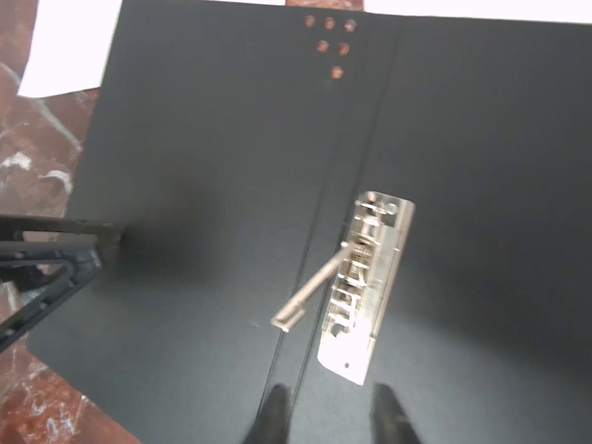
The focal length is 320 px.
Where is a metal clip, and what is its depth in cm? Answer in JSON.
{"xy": [361, 268], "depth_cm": 18.2}
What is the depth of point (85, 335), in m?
0.255
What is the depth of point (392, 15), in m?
0.194
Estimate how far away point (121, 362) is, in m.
0.238
